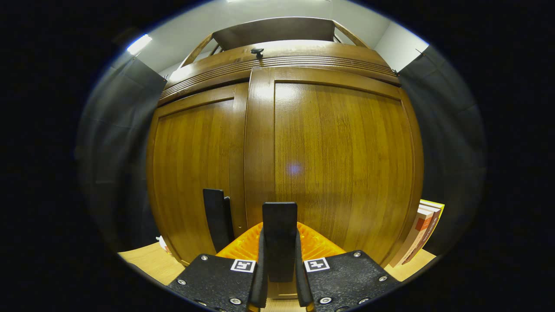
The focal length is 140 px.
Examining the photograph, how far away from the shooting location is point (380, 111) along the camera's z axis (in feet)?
0.53

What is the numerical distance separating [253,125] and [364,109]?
0.537 feet

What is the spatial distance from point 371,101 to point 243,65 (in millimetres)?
237

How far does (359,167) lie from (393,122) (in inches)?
4.48

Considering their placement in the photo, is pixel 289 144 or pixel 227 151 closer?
pixel 289 144

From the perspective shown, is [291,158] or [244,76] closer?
[291,158]

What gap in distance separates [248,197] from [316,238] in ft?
0.32

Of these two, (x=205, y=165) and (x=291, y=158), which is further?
(x=205, y=165)

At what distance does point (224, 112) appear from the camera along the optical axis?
0.20 metres

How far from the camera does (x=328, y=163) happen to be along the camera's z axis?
164 millimetres

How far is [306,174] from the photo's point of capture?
165 millimetres

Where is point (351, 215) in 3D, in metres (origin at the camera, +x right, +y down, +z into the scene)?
(0.100, 0.088, 0.156)

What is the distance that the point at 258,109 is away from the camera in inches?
6.68

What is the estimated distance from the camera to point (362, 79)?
0.531ft

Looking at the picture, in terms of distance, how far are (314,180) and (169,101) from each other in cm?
36.4

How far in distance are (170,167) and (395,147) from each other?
1.302 ft

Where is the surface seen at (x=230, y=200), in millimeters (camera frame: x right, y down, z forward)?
(-69, 68, 184)

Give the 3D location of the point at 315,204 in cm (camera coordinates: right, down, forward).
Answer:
(4.7, 6.4, 16.1)

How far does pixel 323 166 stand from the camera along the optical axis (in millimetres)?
164

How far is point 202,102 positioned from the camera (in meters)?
0.20

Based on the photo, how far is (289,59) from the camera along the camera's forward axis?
0.19 m
